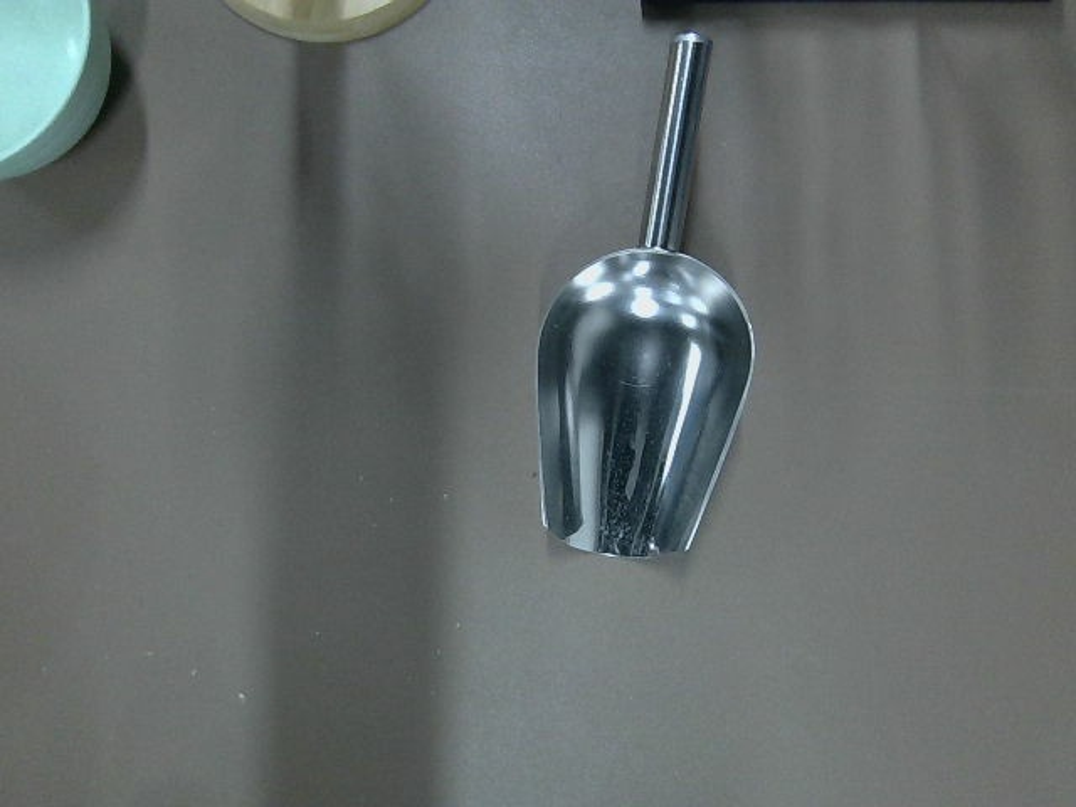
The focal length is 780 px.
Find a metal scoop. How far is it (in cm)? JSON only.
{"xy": [648, 345], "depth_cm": 36.3}
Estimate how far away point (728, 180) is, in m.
0.391
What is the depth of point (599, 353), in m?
0.364
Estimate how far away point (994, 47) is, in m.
0.391
